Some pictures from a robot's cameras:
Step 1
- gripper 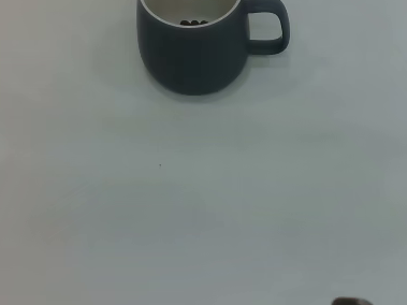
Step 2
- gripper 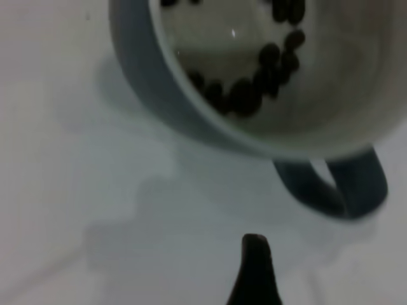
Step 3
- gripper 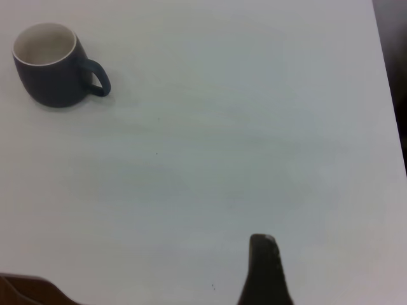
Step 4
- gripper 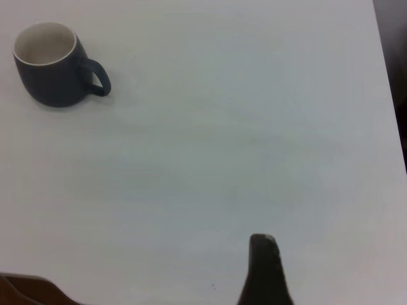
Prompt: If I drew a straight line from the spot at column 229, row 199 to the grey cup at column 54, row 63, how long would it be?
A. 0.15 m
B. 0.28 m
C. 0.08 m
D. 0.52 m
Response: B

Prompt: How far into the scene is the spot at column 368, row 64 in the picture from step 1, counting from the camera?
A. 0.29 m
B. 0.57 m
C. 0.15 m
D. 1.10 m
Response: B

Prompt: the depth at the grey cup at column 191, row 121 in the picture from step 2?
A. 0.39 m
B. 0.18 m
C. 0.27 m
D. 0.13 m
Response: B

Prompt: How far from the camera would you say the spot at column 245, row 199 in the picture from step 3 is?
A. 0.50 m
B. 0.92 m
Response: A

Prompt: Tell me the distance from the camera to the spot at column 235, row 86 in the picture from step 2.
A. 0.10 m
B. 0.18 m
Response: B

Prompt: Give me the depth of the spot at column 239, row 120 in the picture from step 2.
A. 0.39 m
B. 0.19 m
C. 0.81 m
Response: B

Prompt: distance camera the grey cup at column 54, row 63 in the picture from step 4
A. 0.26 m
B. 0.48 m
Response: B

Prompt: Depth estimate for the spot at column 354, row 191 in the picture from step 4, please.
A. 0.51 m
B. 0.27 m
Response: A

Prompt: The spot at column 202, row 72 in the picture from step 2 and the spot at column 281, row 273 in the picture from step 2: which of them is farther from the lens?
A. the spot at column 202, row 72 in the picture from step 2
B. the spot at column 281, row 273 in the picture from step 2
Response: B

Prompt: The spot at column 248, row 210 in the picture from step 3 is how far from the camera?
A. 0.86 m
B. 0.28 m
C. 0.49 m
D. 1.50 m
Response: C

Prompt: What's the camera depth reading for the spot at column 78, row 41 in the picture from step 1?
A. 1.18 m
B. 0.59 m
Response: B

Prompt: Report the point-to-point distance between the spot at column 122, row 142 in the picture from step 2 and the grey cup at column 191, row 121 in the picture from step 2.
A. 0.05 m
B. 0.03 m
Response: B

